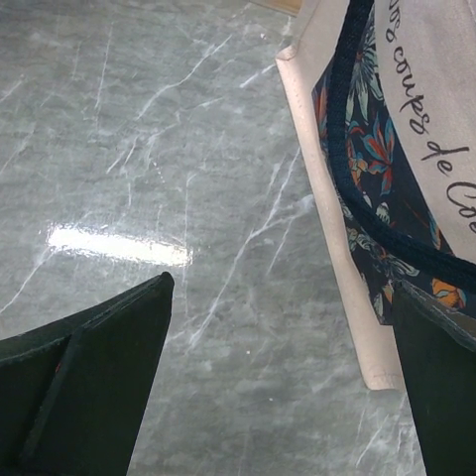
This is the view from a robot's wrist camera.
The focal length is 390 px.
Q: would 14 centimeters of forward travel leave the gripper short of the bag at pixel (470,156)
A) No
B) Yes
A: A
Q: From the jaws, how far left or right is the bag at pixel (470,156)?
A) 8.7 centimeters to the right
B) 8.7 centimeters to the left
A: A
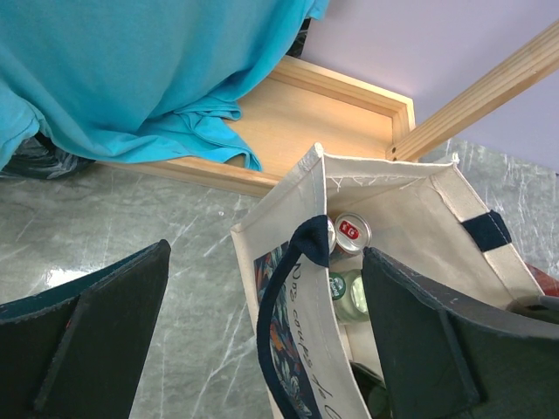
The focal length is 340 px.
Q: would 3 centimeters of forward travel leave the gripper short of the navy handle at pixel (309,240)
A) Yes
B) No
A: A
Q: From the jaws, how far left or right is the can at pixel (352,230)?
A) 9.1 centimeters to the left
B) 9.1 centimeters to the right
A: B
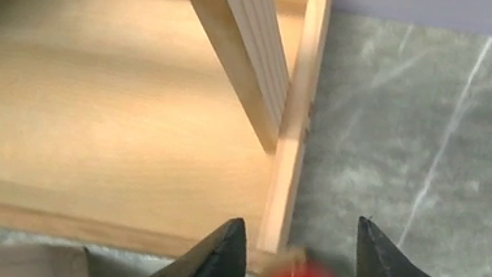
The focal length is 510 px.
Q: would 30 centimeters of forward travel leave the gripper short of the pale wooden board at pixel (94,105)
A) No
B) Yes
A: A
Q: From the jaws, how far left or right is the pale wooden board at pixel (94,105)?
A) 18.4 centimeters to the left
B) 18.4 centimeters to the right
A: A
